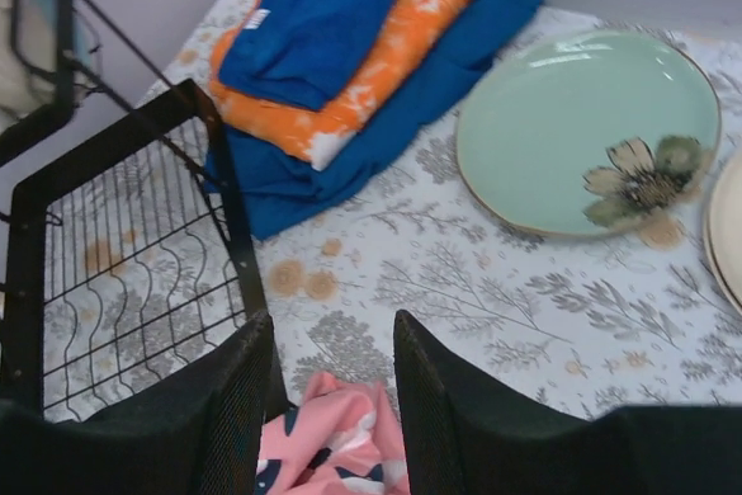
Tell me whether the jaws would still fall short of the mint green flower plate at (585, 133) once pushed 40cm along their axis. True or false? false
Forward distance along the gripper's pointing direction, fingertips to the floral table cover at (605, 324)? ~11.7cm
Please report the distance between the fingertips and the pink cloth at (331, 489). ~21.7cm
What direction, left or right, puts the gripper in line with the mint green flower plate at (585, 133)? right
